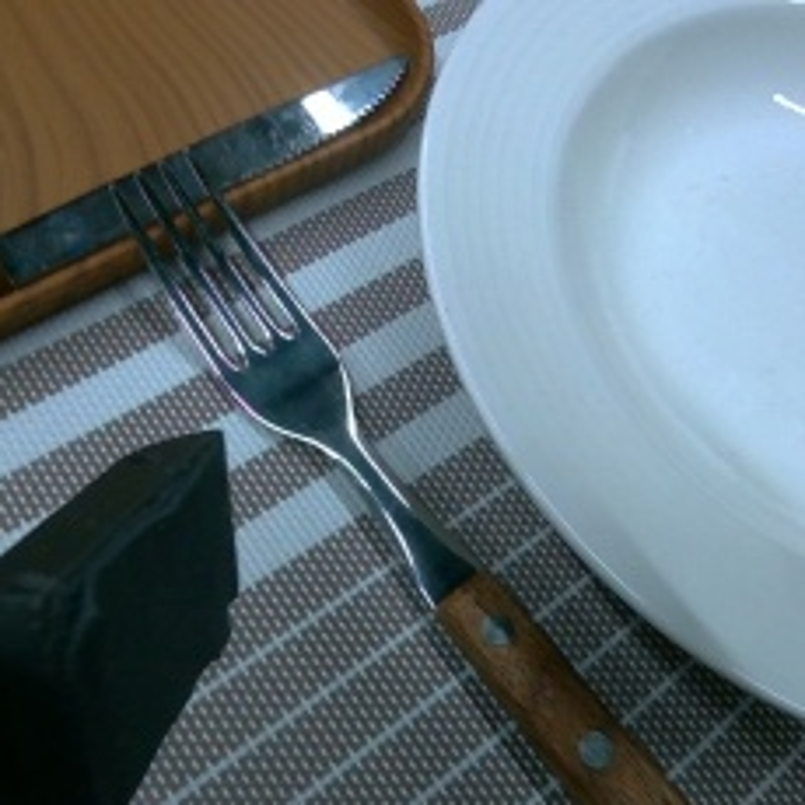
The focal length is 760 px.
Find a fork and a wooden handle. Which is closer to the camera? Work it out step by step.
Fork: pixel (246, 323), depth: about 16.5 cm
Wooden handle: pixel (628, 796), depth: about 13.1 cm
Comparison: 13.1 < 16.5
Closer: wooden handle
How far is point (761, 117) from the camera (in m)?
0.201
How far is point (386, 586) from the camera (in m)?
0.149
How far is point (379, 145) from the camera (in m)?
0.180
